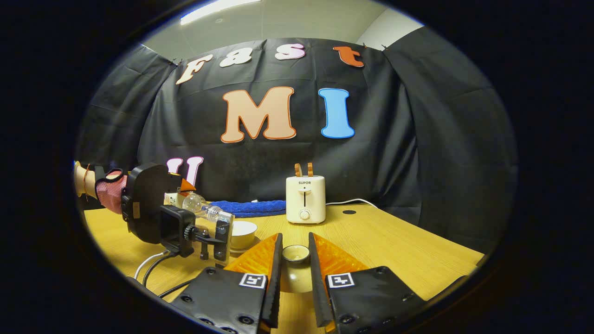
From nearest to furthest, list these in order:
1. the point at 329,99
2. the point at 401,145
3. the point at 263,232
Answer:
the point at 263,232, the point at 401,145, the point at 329,99

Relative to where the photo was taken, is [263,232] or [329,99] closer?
[263,232]

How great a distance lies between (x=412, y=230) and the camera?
0.279 meters

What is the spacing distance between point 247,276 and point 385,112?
33.19 inches

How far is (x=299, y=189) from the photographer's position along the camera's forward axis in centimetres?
45.4

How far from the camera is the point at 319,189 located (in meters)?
0.448

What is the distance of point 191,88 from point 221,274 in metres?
1.227

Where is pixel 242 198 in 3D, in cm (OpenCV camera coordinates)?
(-30.4, 16.9, 75.6)

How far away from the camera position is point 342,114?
26.77 inches

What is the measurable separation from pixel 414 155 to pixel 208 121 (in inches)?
44.42

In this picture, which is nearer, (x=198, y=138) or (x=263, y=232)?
(x=263, y=232)

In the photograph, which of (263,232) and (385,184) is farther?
(385,184)

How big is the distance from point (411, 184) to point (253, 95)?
0.980m

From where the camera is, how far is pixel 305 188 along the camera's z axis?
44.9 centimetres

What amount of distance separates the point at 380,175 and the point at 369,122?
30.0 centimetres

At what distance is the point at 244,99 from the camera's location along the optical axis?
2.252 feet

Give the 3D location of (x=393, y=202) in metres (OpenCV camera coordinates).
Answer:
(0.486, 0.182, 0.634)

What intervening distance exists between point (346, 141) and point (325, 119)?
0.164 m

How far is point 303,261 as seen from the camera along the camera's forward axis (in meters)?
0.108

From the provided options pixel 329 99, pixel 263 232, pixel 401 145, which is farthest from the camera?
pixel 329 99

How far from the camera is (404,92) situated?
1.914ft

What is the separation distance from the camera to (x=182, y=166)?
72.3cm

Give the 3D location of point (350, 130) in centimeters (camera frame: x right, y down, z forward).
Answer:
(25.6, -22.8, 67.5)
